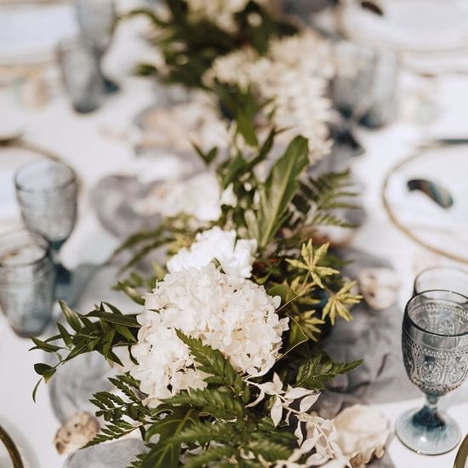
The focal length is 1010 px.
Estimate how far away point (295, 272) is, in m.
1.170
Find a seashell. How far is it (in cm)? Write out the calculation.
Position in the image: (431, 191)
Opposite edges: (408, 180), (453, 202)
Size in pixels = √((453 − 408)² + (202 − 180)²) = 50 px
Physical size ≈ 7.1 cm
Depth = focal length × physical size / size in pixels = 1010 × 7.1 / 50 = 143.4 cm
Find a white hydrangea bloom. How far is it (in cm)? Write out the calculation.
Position in the image: (207, 321)
Opposite edges: (134, 355), (280, 300)
Size in pixels = √((280 − 134)² + (355 − 300)²) = 156 px
Physical size ≈ 15.8 cm
Depth = focal length × physical size / size in pixels = 1010 × 15.8 / 156 = 102.3 cm
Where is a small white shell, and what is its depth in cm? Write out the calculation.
Position in the image: (76, 432)
Opposite edges: (57, 449), (94, 417)
Size in pixels = √((94 − 57)² + (449 − 417)²) = 49 px
Physical size ≈ 5.6 cm
Depth = focal length × physical size / size in pixels = 1010 × 5.6 / 49 = 115.4 cm
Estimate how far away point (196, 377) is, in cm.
102.1
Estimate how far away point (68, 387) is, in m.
1.203
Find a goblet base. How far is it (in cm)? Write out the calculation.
Position in the image: (427, 433)
Opposite edges: (395, 425), (459, 440)
Size in pixels = √((459 − 395)² + (440 − 425)²) = 66 px
Physical size ≈ 7.5 cm
Depth = focal length × physical size / size in pixels = 1010 × 7.5 / 66 = 114.8 cm
